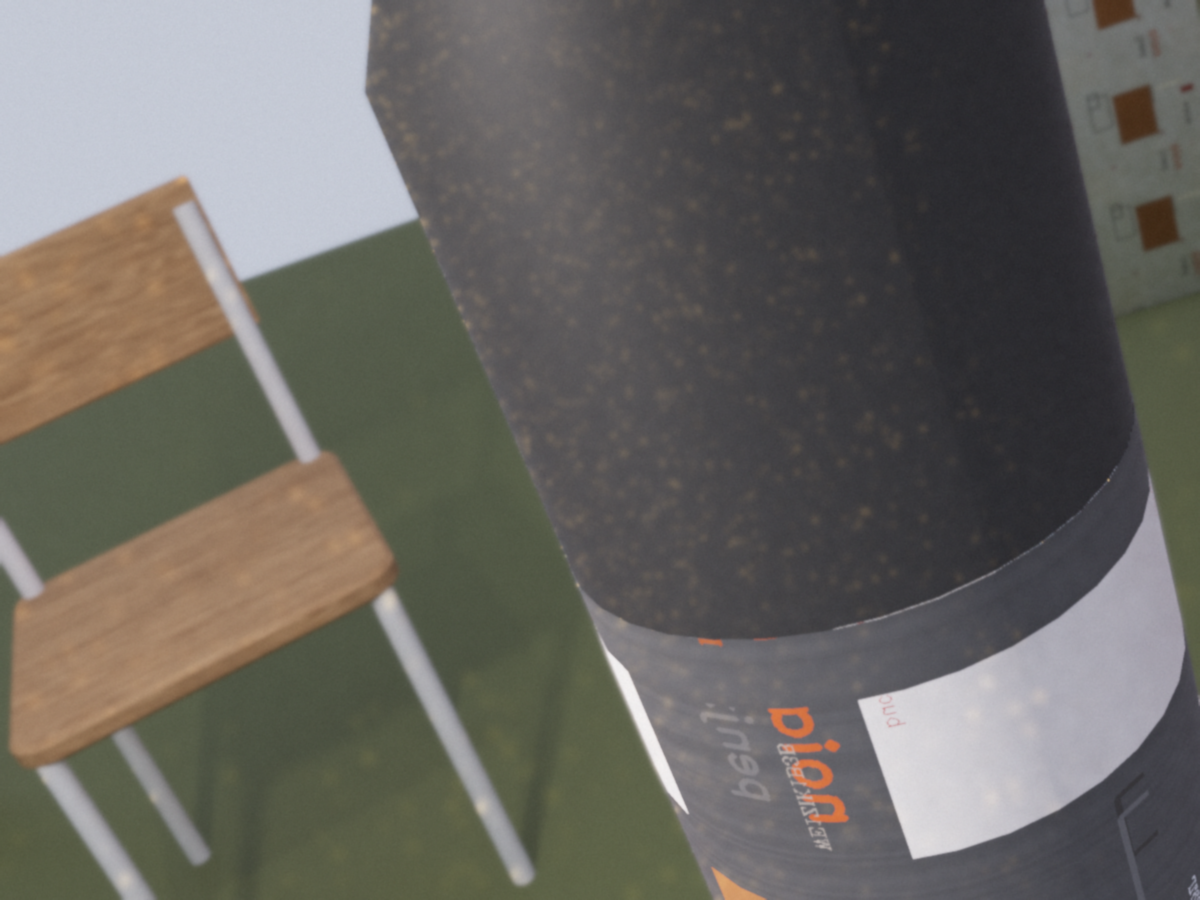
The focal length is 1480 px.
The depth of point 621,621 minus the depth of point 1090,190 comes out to -2.16 m.
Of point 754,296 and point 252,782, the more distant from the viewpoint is point 252,782.
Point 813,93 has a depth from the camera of 0.16 m.
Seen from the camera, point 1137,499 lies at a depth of 0.21 m.
